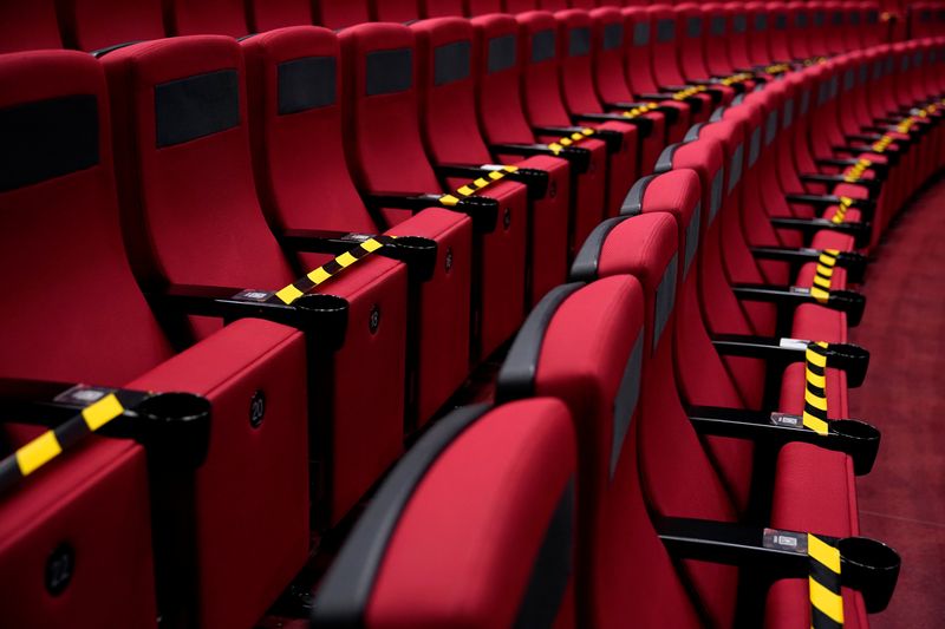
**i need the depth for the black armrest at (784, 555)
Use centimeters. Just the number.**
246.5

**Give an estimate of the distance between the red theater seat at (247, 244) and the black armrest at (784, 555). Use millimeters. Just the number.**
1365

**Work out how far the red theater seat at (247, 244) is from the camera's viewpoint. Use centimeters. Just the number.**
330.0

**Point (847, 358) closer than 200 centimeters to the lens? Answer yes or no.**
No.

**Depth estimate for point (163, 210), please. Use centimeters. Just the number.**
303.0

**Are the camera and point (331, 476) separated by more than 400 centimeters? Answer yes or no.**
No.

